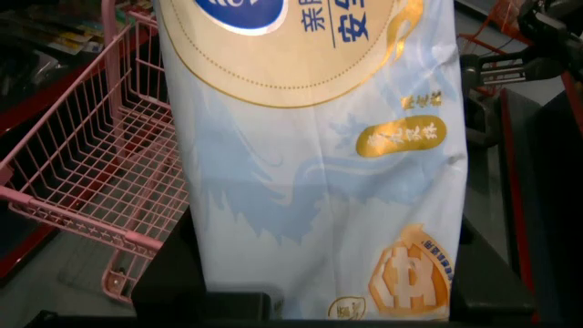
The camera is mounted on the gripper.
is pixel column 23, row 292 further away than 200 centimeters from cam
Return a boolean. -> false
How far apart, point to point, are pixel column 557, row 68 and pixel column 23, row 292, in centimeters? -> 239.3 centimeters
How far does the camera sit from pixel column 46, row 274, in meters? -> 1.048 meters
